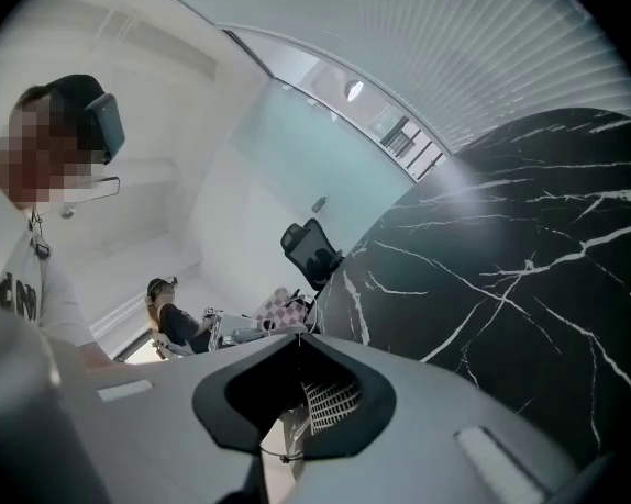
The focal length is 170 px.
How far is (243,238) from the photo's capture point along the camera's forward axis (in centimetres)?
213.2

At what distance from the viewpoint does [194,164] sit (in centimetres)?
193.8

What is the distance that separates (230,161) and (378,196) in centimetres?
182.9

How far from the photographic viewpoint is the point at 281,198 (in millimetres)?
1818

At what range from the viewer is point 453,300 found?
0.16 meters

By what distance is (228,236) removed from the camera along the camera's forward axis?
85.96 inches

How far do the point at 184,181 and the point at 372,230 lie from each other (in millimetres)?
2930

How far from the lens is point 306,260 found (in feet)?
5.51

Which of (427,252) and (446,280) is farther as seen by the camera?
(427,252)

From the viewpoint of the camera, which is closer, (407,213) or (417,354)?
(417,354)

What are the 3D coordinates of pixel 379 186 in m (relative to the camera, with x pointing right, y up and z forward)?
(0.653, 0.663, 1.562)

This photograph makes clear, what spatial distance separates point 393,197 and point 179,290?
3.37 metres

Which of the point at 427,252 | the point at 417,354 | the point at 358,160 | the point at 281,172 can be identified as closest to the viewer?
the point at 417,354

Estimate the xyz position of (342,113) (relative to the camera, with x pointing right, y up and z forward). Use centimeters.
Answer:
(29.3, 140.1, 138.9)

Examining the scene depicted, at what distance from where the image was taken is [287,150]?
1.62m

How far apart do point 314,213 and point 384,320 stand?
64.75 inches

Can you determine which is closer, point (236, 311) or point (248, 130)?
point (248, 130)

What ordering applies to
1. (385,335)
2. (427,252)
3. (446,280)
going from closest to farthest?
(446,280), (385,335), (427,252)

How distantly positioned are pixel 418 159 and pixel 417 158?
1.9 cm

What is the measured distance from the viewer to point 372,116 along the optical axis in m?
1.60

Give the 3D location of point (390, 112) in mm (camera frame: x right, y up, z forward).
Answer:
(913, 1639, 1533)

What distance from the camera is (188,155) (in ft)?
6.29

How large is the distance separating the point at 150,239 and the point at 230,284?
1.90m
